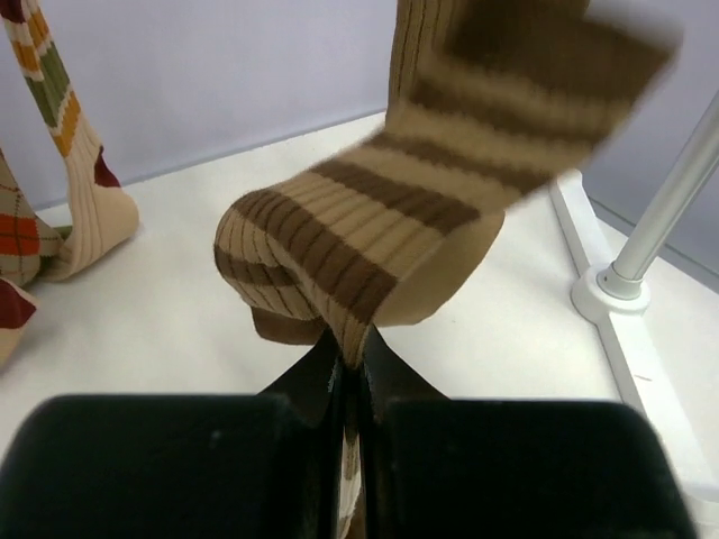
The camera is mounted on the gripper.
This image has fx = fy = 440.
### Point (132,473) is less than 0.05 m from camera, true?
yes

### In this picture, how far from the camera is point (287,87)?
558 mm

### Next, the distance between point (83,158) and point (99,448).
368 mm

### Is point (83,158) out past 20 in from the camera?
no

